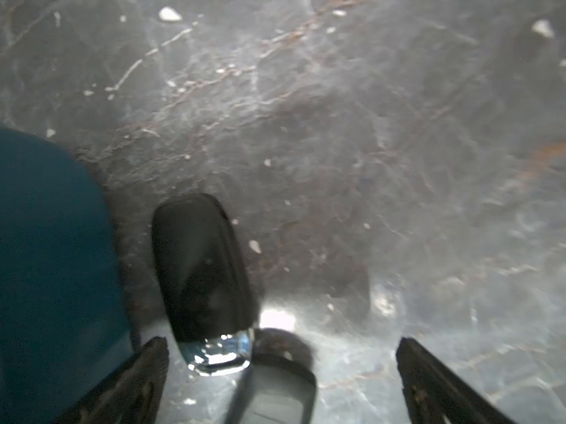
the car key seen at x=202, y=271 observed depth: 102 millimetres
the spot at pixel x=120, y=312 distance to camera: 113 millimetres
sensor-to-spot at pixel x=507, y=21 distance: 99 millimetres
